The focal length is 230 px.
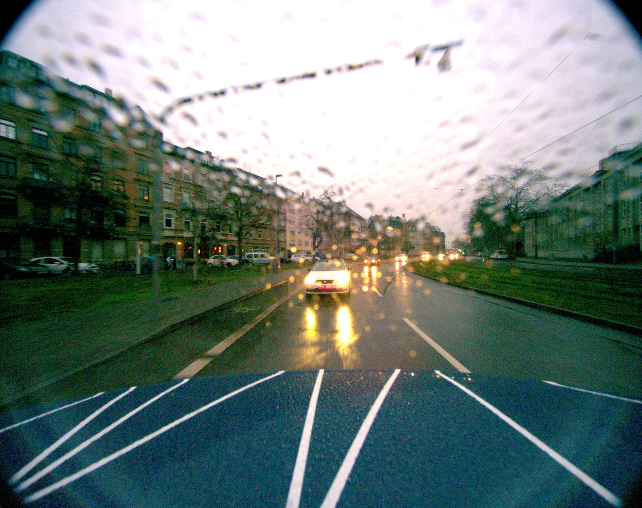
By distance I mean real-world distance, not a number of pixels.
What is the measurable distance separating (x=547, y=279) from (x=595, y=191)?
37.4 meters

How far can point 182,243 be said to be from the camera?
33362 millimetres

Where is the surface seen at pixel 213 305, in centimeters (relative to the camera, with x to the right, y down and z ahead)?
(-371, 166, 770)

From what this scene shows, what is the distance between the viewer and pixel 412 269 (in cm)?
2041

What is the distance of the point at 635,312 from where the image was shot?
18.2 ft

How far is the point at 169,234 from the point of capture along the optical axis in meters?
31.9

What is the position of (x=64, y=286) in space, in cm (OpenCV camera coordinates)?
(-1340, 153, 1169)

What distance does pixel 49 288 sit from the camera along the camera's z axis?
11.0 metres

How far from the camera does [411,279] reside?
14.5 metres

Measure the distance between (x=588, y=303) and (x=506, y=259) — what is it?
42.8 metres

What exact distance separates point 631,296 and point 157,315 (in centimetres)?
1427

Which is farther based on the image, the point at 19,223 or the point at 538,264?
the point at 538,264

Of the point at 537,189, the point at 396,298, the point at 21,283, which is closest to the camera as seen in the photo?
the point at 396,298

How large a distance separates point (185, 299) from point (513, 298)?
38.1 feet

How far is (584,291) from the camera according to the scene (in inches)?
336

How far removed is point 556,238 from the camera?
157 feet

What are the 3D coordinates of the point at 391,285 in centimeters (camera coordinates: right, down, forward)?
(374, 156, 1214)

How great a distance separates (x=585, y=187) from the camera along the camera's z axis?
35.8m

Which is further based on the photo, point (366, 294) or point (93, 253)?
point (93, 253)

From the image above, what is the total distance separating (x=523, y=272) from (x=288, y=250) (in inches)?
1732

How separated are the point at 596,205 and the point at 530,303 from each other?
44688 millimetres

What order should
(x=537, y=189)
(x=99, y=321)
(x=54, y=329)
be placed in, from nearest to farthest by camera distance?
(x=54, y=329) < (x=99, y=321) < (x=537, y=189)
